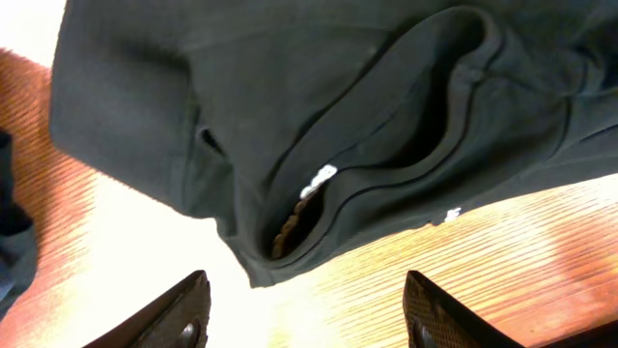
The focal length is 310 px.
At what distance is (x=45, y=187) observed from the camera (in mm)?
171

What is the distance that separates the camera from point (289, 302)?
24.8 cm

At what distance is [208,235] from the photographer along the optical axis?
20.3cm

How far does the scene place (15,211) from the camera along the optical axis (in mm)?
144

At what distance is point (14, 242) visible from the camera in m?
0.141

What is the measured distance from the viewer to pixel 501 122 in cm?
16.9

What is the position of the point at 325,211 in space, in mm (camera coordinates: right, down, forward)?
(9, 20, 170)

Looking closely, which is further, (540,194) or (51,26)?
(540,194)

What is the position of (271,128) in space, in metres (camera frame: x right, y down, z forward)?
(-0.019, -0.023, 0.155)

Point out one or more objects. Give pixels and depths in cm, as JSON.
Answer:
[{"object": "collar", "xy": [386, 145], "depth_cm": 16.8}]

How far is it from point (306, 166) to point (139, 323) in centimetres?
11.2

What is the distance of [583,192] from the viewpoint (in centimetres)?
23.0

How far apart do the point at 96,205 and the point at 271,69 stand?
0.131 metres

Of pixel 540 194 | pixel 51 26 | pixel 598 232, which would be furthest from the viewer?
pixel 598 232

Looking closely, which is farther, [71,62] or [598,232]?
[598,232]

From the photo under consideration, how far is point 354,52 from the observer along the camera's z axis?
14.6 cm

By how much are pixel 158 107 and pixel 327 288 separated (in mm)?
177
